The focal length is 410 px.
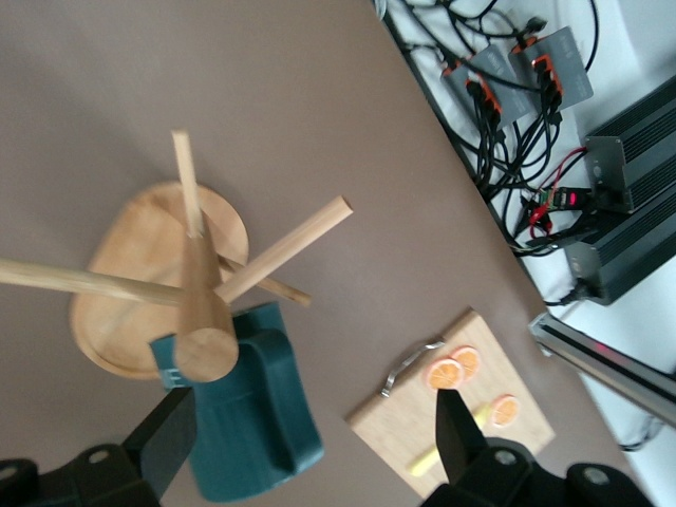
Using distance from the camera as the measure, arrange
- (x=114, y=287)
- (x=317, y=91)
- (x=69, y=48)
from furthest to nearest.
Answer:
(x=317, y=91)
(x=69, y=48)
(x=114, y=287)

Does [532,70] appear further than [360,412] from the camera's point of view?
No

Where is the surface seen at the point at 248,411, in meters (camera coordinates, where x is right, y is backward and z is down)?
(-0.047, -0.207, 0.078)

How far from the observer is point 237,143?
416 millimetres

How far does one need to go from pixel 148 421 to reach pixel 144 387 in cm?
38.0

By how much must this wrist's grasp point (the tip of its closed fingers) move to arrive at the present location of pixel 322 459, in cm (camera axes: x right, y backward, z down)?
(-1.6, -40.9, 22.2)

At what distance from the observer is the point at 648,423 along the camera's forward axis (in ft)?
2.748

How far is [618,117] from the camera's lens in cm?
56.5

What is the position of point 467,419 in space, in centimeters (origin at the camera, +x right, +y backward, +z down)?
(3.9, -12.7, 5.0)

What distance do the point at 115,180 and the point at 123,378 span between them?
216mm

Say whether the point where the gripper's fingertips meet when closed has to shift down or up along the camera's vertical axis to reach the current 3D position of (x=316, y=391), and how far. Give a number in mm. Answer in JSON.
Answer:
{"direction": "down", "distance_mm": 112}

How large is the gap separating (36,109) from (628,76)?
0.719 metres

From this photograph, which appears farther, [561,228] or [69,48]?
[561,228]

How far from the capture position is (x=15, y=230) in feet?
1.224

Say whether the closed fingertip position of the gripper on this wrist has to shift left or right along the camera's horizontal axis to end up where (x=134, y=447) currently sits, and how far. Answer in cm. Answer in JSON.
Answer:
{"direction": "left", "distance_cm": 4.8}

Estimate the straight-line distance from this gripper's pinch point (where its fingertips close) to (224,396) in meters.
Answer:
0.064

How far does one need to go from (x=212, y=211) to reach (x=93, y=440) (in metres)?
0.294

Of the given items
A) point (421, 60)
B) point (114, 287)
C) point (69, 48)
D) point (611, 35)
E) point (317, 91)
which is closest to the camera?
point (114, 287)

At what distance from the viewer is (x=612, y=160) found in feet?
1.814

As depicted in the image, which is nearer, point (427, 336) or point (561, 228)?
point (427, 336)

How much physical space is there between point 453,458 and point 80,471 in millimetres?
102

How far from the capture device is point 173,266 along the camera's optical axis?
418mm

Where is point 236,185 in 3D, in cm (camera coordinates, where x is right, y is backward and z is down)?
(-10.9, -42.6, -7.6)

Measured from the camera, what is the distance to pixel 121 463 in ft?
0.347

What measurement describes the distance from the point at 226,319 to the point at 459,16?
452 millimetres

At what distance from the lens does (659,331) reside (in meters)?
0.779

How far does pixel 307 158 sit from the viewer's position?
0.445 metres
